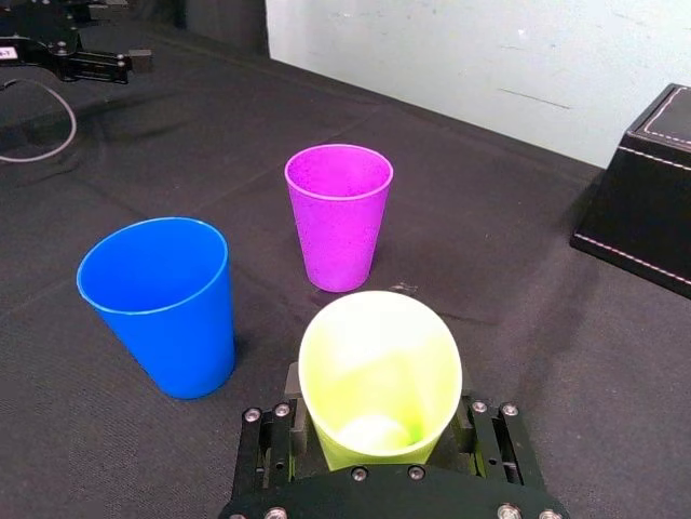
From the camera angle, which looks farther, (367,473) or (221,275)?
(221,275)

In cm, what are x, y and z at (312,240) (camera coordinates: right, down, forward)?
(-2.2, -1.5, 25.6)

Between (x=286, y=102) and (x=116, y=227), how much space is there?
0.28 meters

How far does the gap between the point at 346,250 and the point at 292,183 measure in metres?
0.05

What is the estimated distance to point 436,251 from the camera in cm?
32.4

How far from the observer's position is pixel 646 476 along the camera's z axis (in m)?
0.20

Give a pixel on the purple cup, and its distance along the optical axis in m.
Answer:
[336, 215], 0.234 m

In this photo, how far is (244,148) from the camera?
1.426 feet

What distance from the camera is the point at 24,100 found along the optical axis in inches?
19.83

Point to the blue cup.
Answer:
[162,303]

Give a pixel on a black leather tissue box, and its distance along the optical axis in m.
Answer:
(647, 196), 0.278 m

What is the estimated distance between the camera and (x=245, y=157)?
1.383 ft

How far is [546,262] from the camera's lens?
1.047ft

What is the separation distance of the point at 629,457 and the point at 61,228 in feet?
1.33

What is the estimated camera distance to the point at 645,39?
1.802 ft

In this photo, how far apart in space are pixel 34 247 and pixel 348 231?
0.802 feet

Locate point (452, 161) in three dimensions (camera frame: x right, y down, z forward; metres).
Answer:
(0.103, -0.105, 0.426)

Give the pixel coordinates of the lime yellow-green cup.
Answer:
[379,378]

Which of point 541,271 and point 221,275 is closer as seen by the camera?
point 221,275

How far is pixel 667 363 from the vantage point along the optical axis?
25.4 centimetres

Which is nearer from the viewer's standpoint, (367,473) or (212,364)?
(367,473)
